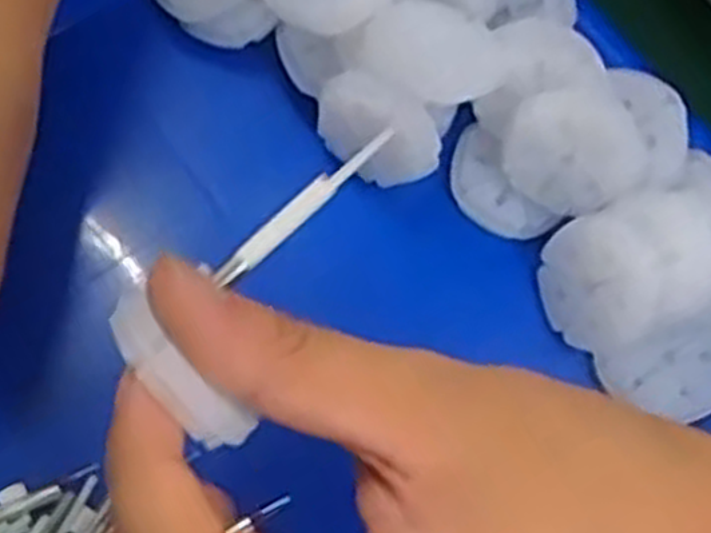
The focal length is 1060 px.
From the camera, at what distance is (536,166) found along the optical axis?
0.318 meters

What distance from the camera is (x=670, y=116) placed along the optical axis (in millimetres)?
311

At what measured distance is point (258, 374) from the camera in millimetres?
196

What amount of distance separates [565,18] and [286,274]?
110 mm

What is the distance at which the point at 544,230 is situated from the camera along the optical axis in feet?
1.070

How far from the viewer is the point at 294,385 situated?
19.9 cm

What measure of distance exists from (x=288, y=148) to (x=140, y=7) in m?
0.064

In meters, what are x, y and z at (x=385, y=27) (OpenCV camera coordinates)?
(0.007, -0.067, 0.306)

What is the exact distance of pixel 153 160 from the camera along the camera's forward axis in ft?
1.091

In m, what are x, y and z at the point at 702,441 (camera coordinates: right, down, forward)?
(0.074, 0.039, 0.243)

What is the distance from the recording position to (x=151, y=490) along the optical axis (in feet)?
0.617

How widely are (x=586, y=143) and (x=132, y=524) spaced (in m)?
0.178

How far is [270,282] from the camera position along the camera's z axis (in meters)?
0.331

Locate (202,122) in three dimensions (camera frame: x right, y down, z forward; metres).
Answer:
(-0.049, -0.046, 0.335)

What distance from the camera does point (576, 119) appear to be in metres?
0.306

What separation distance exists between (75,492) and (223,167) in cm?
11.4
